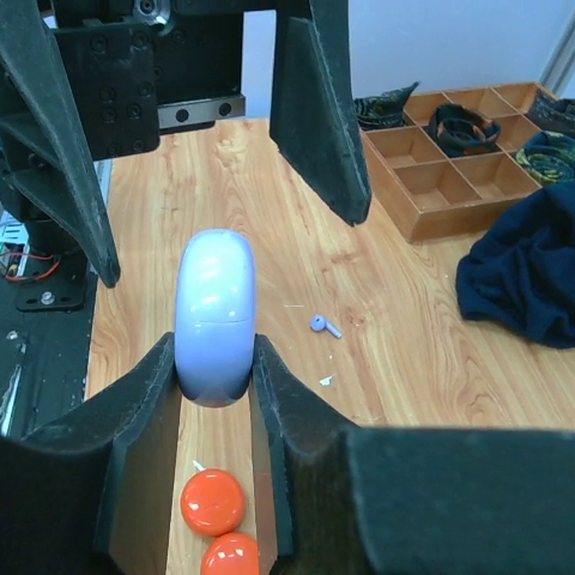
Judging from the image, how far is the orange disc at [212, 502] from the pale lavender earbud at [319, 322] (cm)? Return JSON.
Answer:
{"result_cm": 20.7}
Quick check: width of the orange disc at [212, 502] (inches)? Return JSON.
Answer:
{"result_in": 1.9}
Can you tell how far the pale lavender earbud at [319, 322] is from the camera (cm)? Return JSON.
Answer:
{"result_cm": 47.9}
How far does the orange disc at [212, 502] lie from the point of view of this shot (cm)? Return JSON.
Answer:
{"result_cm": 34.9}
